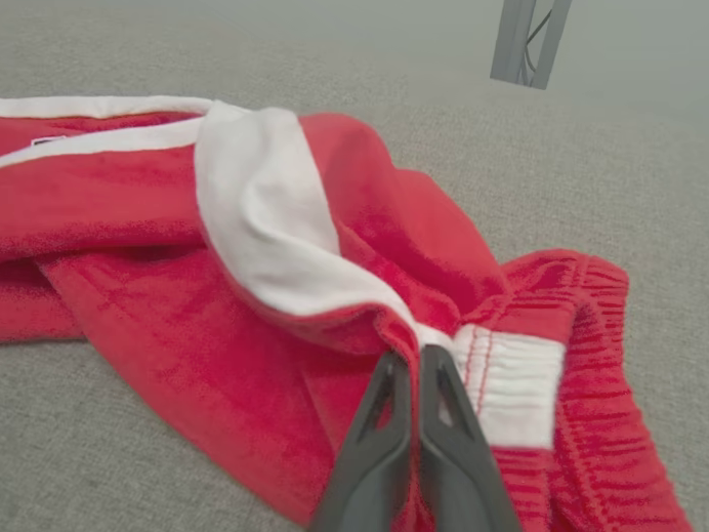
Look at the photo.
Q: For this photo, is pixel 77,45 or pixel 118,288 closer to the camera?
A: Pixel 118,288.
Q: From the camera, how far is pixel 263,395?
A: 13.6 cm.
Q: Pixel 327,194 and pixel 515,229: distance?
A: 10.7 cm.
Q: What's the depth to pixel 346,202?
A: 13.2 cm.
